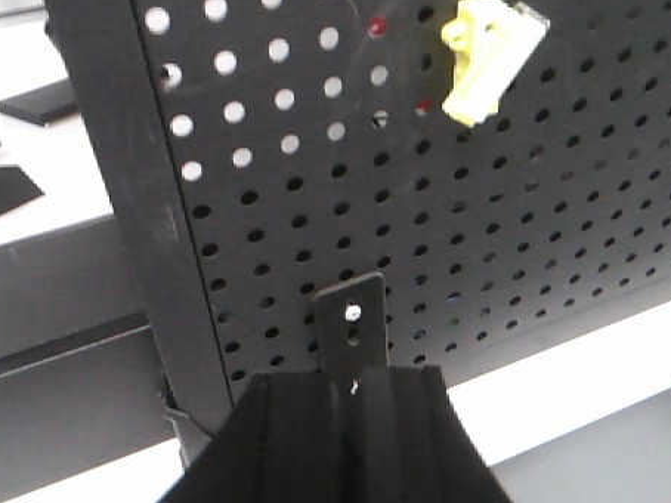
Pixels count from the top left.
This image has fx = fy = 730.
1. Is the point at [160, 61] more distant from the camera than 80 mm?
yes
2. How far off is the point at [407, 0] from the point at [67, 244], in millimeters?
166
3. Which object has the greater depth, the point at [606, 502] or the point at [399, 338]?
point at [606, 502]
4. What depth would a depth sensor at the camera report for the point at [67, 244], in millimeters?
293
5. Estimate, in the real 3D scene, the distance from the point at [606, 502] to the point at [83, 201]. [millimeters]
1074
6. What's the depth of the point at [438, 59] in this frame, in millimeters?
232
